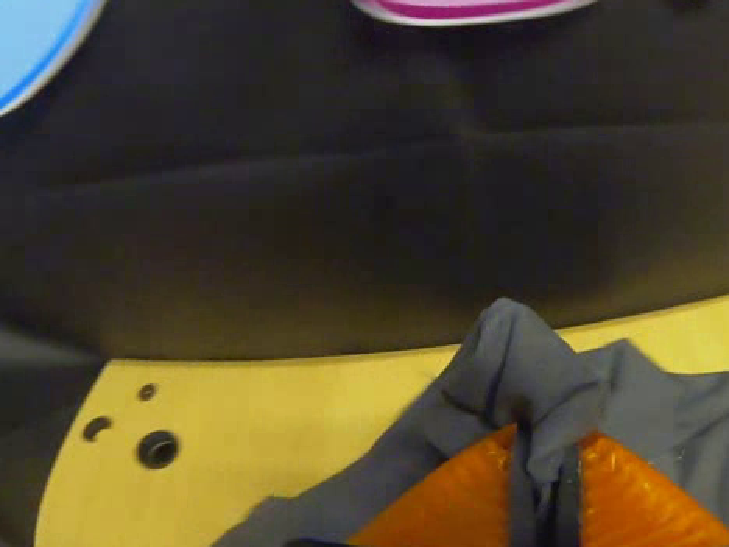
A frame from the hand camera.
(1) Compare the depth of the spot at x=405, y=303 and the spot at x=626, y=525; which is closer to the camera?
Solution: the spot at x=626, y=525
(2) How far away does the spot at x=483, y=270 sit from the point where this was shot?
Solution: 340 millimetres
(3) Tell me the distance from the viewpoint to the spot at x=215, y=169.
Solution: 281 millimetres
(4) Give me the range from the camera to the spot at x=726, y=270.
Solution: 335 millimetres
